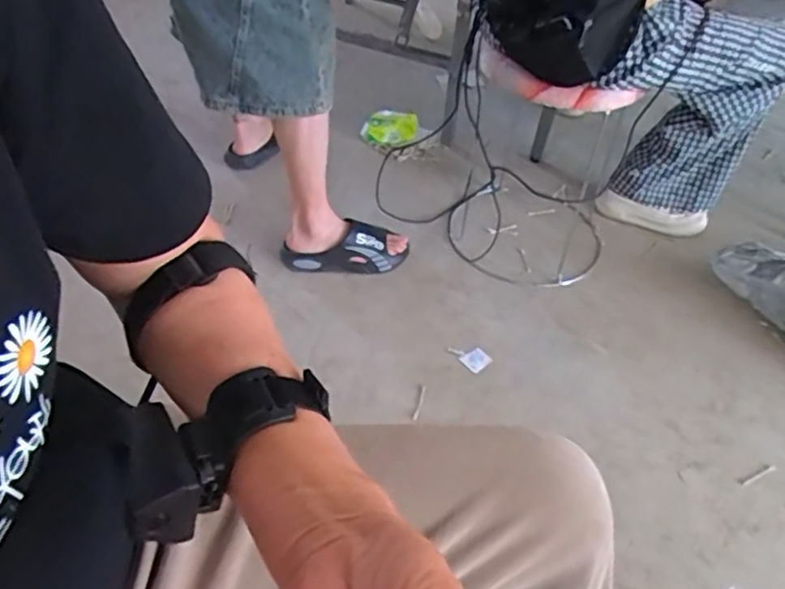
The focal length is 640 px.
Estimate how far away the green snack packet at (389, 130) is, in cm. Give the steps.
Edge pixels: (363, 125), (417, 131)
Physical span ≈ 14.4 cm
Span in pixels = √((417 - 363)² + (131 - 125)²) = 54 px
Distance from the camera = focal length · physical span / span in pixels = 640 · 14.4 / 54 = 170.7 cm
